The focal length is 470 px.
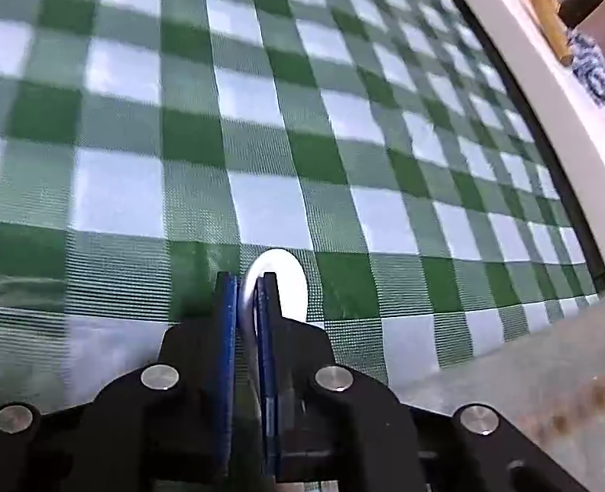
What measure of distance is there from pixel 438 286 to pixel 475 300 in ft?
0.095

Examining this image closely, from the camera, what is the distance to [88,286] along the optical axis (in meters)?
0.129

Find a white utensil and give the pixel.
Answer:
[278, 273]

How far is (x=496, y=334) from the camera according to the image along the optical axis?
0.225 meters

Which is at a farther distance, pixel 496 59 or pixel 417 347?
pixel 496 59

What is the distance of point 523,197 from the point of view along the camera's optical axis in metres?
0.320

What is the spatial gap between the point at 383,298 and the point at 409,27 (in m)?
0.259

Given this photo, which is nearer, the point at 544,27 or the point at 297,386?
the point at 297,386

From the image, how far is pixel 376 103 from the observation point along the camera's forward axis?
0.255 metres

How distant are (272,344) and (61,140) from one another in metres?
0.105

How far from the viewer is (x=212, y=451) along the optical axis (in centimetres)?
7.0

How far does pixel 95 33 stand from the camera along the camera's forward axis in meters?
0.169

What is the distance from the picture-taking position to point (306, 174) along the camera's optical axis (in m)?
0.199

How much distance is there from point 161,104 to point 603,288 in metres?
0.352

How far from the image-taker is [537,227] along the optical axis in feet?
1.021

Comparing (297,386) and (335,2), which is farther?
(335,2)

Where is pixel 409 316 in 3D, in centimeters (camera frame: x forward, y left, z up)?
(19.3, -4.5, -3.0)

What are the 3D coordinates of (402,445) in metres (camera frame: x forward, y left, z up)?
(0.069, -0.016, -0.032)
